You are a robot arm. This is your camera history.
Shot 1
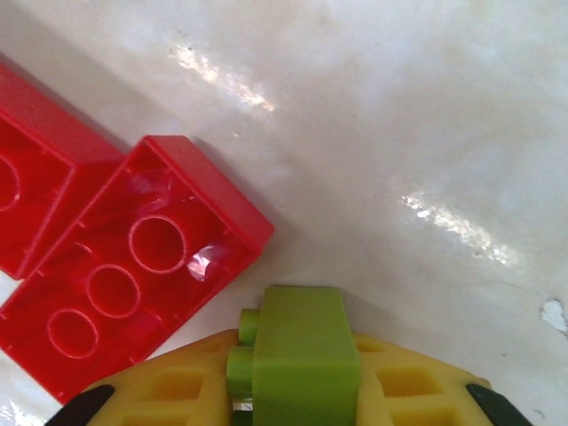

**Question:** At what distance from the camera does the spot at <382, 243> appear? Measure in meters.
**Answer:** Roughly 0.087 meters

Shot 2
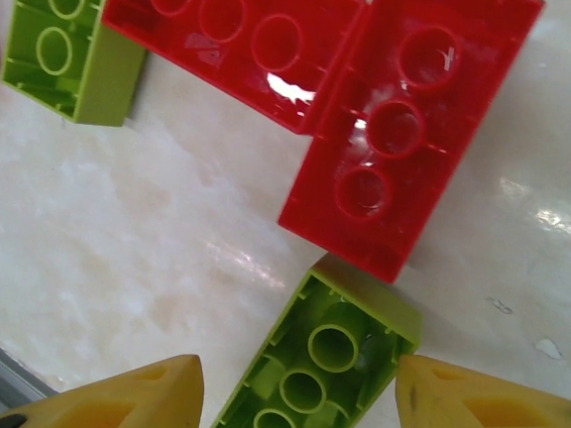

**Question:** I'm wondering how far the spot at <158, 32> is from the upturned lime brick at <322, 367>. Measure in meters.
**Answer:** Roughly 0.096 meters

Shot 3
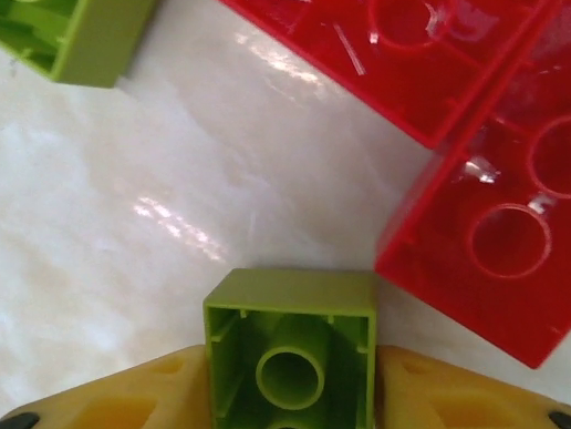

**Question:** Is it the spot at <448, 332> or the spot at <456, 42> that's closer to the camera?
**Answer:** The spot at <456, 42>

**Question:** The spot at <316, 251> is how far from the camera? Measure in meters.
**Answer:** Roughly 0.100 meters

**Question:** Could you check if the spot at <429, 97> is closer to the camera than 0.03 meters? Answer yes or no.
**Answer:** No

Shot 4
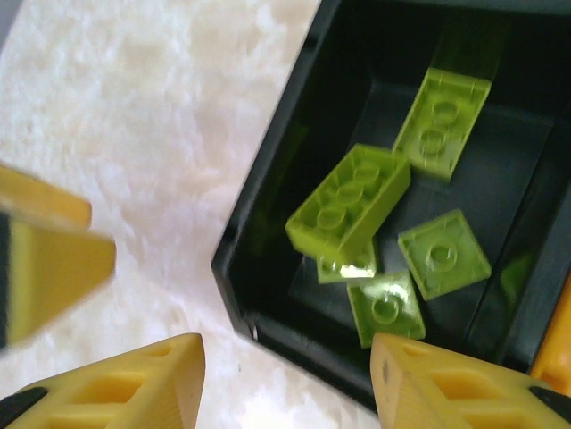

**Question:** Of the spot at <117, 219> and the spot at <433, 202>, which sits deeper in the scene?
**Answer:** The spot at <117, 219>

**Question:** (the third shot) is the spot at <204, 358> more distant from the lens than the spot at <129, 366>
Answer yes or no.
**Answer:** No

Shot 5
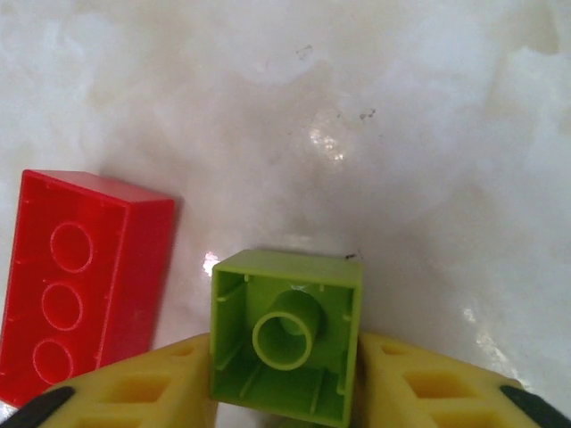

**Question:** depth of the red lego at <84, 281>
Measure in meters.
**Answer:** Roughly 0.087 meters

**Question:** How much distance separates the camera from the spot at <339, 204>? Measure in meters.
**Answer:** Roughly 0.092 meters

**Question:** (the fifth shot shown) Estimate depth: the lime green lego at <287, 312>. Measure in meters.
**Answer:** Roughly 0.076 meters

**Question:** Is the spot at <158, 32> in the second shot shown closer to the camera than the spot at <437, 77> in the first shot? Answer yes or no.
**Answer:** No

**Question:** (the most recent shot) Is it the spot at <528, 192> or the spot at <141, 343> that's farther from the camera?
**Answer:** The spot at <141, 343>

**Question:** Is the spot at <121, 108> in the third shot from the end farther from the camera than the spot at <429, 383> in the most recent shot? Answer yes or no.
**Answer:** Yes

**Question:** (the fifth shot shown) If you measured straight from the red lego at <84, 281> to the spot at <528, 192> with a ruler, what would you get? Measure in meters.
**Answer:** Roughly 0.109 meters

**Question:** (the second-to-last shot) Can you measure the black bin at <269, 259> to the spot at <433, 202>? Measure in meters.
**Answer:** Roughly 0.095 meters

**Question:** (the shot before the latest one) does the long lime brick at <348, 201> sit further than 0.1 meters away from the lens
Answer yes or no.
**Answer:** Yes

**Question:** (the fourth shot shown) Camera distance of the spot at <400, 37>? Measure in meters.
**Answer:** Roughly 0.162 meters

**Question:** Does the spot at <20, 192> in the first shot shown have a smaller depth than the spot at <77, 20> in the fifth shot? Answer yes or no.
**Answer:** Yes

